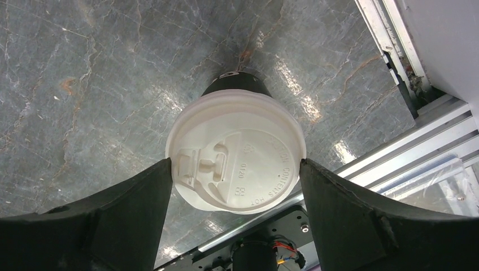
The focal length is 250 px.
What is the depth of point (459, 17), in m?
0.188
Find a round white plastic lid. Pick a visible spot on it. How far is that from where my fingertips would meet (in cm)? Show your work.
Where the fingertips would meet: pixel (235, 163), depth ≈ 15.0 cm
Round white plastic lid: pixel (236, 145), depth ≈ 13.8 cm
Ahead = object depth - fingertip depth = 13.8 - 15.0 = -1.2 cm
Right of the fingertips ≈ 0.1 cm
Down from the fingertips ≈ -1.2 cm
Total distance = sqrt(ahead^2 + right^2 + down^2) = sqrt((-1.2)^2 + 0.1^2 + (-1.2)^2) = 1.7 cm
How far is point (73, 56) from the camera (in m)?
0.230
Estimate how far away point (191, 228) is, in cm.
35.0
